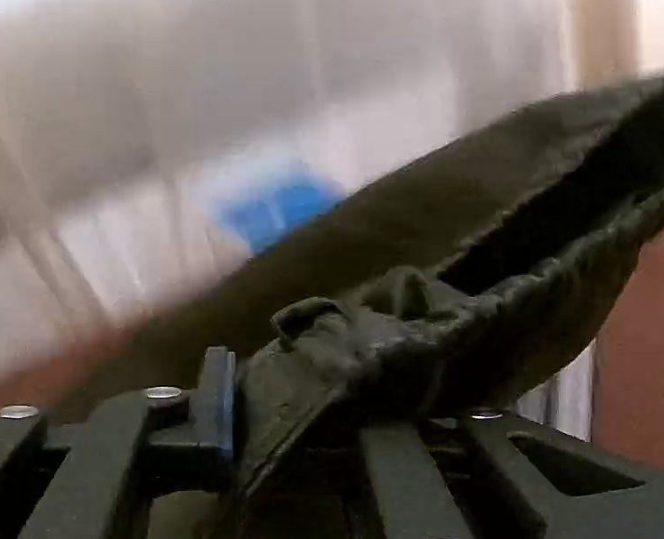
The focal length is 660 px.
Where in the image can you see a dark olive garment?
(486, 226)

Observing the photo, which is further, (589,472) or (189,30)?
(189,30)

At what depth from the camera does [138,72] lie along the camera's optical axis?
60.7 centimetres

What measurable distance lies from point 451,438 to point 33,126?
581mm

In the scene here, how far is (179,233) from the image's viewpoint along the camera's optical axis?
0.686 m

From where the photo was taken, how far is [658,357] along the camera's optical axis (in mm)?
467

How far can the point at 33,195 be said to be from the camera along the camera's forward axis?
1.960 ft

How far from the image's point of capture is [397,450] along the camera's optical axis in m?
0.090

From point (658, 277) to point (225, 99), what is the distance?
0.458m

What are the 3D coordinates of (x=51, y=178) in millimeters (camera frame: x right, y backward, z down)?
(-271, -601, -87)

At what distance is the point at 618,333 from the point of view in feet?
1.627

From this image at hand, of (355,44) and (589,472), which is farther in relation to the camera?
(355,44)

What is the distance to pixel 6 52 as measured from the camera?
53.1 cm

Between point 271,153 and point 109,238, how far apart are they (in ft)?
0.657

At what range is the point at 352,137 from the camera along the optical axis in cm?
77.2

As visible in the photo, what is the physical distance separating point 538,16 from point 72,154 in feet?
2.129

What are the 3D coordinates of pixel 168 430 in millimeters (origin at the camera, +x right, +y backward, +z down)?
(-25, -100, 25)

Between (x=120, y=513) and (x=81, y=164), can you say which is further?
(x=81, y=164)
